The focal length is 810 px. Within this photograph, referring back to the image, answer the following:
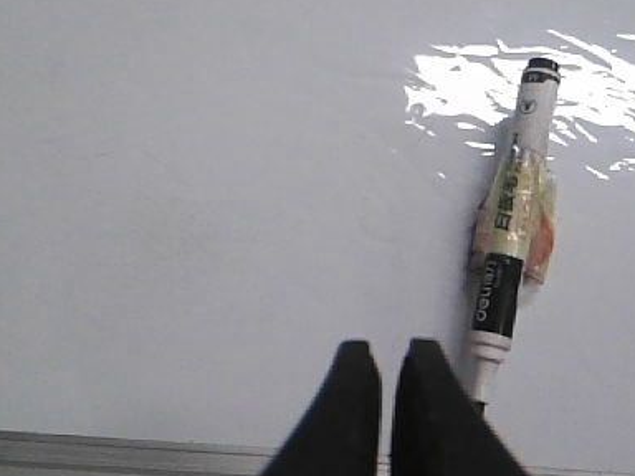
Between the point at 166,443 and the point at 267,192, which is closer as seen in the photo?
the point at 166,443

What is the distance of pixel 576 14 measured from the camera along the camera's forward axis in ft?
1.139

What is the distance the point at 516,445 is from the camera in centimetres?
29.4

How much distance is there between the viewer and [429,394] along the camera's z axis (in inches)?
3.77

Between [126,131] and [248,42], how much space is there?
0.204 feet

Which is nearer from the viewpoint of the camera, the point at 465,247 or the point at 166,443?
the point at 166,443

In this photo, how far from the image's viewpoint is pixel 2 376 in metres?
0.297

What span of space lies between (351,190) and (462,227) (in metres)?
0.046

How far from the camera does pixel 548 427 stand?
0.296 meters

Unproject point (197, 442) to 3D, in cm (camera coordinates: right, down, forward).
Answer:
(-4.0, 6.9, 29.3)

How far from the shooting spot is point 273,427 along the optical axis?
11.60 inches

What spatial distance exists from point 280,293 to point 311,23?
0.385 feet

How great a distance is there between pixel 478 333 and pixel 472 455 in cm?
20.6

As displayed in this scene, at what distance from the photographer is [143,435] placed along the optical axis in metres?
0.293

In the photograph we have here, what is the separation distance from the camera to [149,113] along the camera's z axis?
328 mm

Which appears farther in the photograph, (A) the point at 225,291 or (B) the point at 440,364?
(A) the point at 225,291

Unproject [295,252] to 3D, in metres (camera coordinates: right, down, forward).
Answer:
(-0.008, 0.005, 0.313)

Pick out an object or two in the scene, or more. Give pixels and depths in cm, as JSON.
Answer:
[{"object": "marker", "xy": [511, 218], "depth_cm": 28.9}, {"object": "whiteboard", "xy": [111, 52], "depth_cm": 33.6}]
